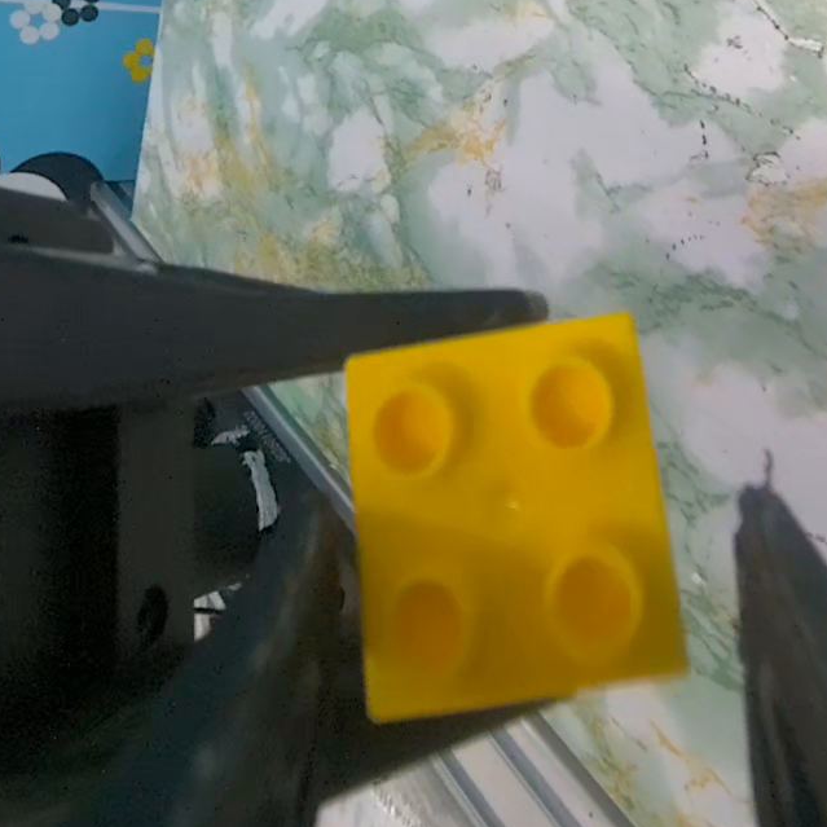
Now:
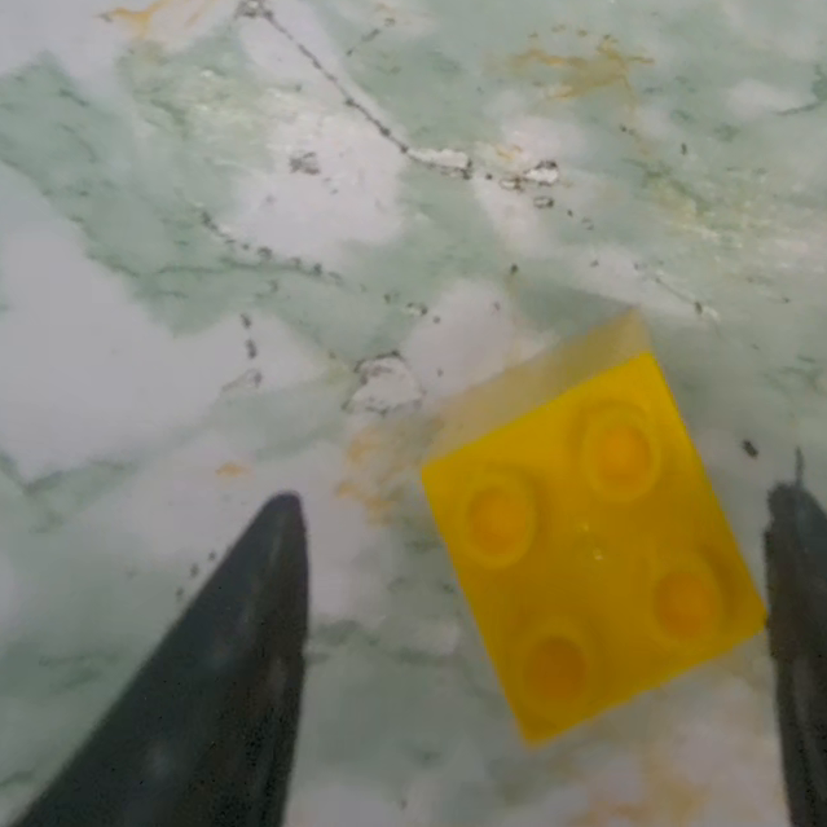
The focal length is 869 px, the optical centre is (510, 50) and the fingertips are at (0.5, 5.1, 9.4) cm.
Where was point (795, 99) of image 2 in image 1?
out of view
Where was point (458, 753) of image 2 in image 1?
[793, 373]
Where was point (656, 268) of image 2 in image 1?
out of view
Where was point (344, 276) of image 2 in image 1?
[751, 107]
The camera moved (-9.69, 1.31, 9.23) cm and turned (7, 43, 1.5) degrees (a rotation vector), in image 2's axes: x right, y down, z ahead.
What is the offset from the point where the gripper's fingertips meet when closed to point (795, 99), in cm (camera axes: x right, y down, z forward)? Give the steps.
Same point in image 1: out of view, so can't triangulate
Estimated depth: about 14.7 cm
Right of the camera = (x - centre x) * depth / focal length = (795 - 510) * 14.7 / 869 = 4.8 cm
Down from the camera = (y - centre y) * depth / focal length = (99 - 50) * 14.7 / 869 = 0.8 cm
From the fingertips = (right, down, depth) - fingertips = (4.8, 0.8, 14.7) - (0.5, 5.1, 9.4) = (4.3, -4.3, 5.3) cm
Would closing now pinch that exact spot? no
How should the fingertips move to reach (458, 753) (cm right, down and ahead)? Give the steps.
Same point in image 1: (793, 373)
Lens distortion: small
Corrected for the turn = (793, 373) rotated by (-7, -43, -1.5) degrees = (113, 524)
Parallax in x = 113 - 458 = -345 px
Pixels from centre = 113 - 510 = -397 px
Depth = (focal length * move right - pixels from centre * move ahead) / parallax = (869 * (-9.69) - (-397) * 9.23) / (-345) = (-8420.61 - (-3664.31)) / (-345) = -4756.3 / (-345) = 13.8 cm
Right of the camera: about -0.9 cm
Down from the camera: about 10.5 cm
From the fingertips = (right, down, depth) - fingertips = (-0.9, 10.5, 13.8) - (0.5, 5.1, 9.4) = (-1.4, 5.4, 4.4) cm
Would closing now pinch that exact spot? no
